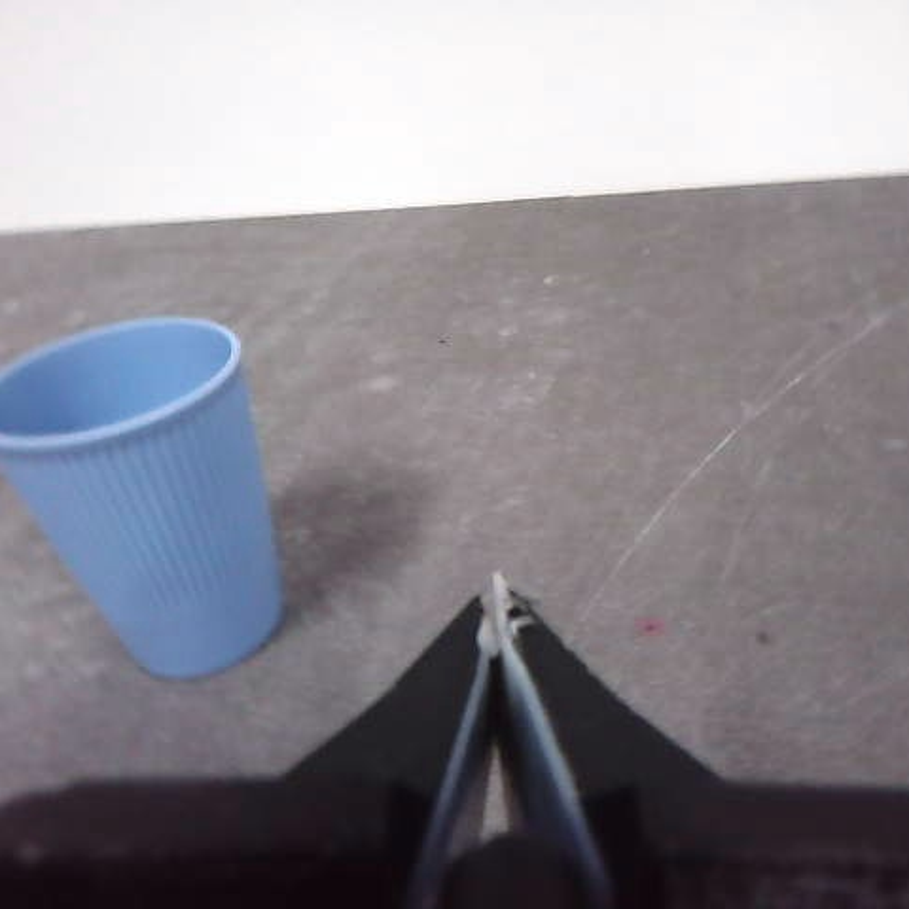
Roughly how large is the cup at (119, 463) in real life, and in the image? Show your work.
True size ≈ 12.3 cm
Edge pixels: (94, 331), (160, 675)
Size in pixels = √((160 - 94)² + (675 - 331)²) = 350 px
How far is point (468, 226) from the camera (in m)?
0.684
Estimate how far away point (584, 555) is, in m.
0.331
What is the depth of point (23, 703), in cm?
30.3
